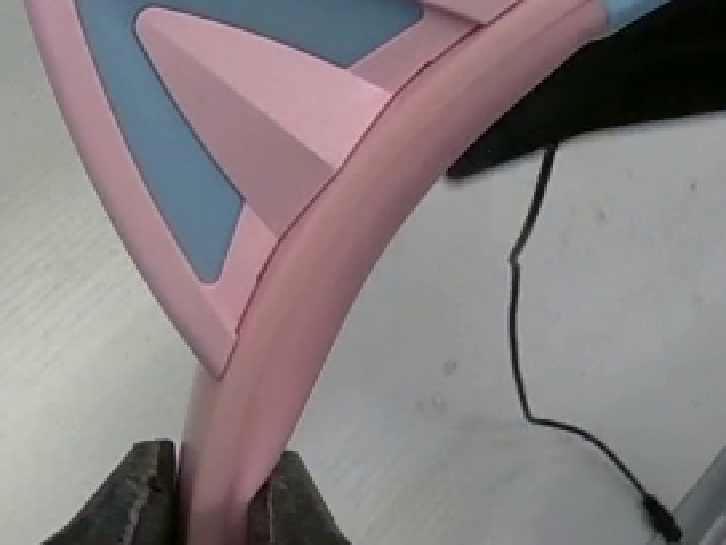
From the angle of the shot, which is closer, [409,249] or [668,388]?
[409,249]

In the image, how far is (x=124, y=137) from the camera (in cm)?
11.1

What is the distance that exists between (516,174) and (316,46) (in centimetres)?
34.3

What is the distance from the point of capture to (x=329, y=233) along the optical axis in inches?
4.54

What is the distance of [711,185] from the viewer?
0.485 metres

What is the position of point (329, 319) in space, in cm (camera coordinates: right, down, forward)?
(-0.4, 0.5, 12.0)

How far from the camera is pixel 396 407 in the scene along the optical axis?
15.72 inches

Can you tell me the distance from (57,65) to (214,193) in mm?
21

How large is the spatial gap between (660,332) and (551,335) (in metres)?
0.053

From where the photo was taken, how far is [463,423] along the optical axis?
40.8 cm

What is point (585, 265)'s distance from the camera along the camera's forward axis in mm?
449

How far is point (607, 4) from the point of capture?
0.115m

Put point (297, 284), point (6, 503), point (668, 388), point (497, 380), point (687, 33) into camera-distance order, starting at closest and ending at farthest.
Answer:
point (297, 284) → point (687, 33) → point (6, 503) → point (497, 380) → point (668, 388)

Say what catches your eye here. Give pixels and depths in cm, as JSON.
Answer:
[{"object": "pink headband", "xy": [318, 279], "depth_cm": 11.7}]

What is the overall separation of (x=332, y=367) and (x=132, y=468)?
10.41 inches

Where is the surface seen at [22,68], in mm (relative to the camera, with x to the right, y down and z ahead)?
(-125, -75, 381)

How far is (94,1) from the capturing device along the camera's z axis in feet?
0.352

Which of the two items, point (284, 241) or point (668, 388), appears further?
point (668, 388)
